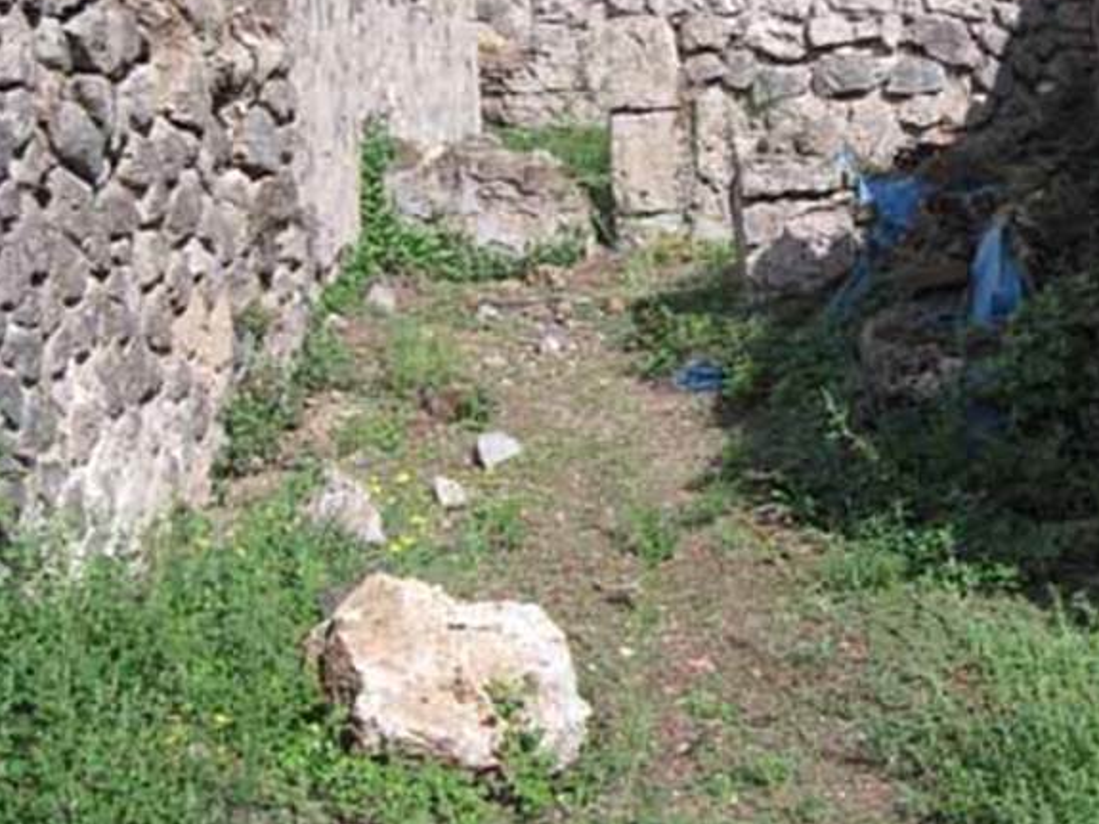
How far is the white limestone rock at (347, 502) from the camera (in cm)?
615.6
